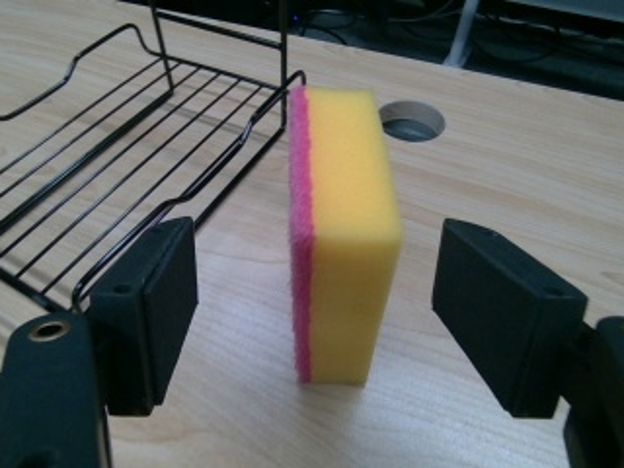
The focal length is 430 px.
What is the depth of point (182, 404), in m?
0.191
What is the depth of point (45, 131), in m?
0.326
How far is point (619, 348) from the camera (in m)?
0.061
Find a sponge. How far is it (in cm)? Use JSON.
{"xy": [344, 219], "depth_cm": 11.3}
